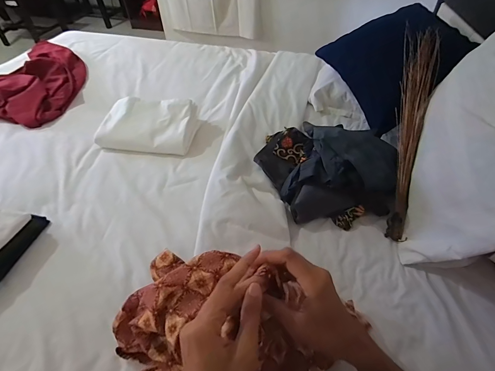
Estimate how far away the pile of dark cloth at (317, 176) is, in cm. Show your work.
Edges: (253, 161), (397, 161)
Physical size ≈ 40.5 cm
Apparent size = 397 - 253 = 144 px
Focal length ≈ 280 px
Distance = focal length * physical size / apparent size = 280 * 40.5 / 144 = 78.8 cm
